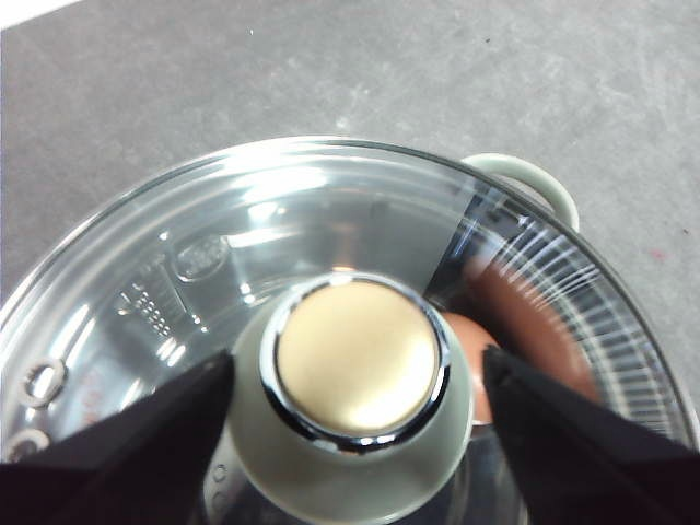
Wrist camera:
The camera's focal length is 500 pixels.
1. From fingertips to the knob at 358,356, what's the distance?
1.4 cm
